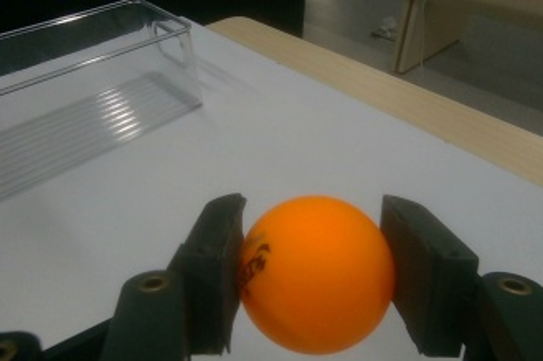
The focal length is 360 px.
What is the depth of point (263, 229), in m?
0.084
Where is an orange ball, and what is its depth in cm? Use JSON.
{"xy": [316, 272], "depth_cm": 7.4}
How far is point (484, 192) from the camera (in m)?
0.259
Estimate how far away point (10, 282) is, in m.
0.213
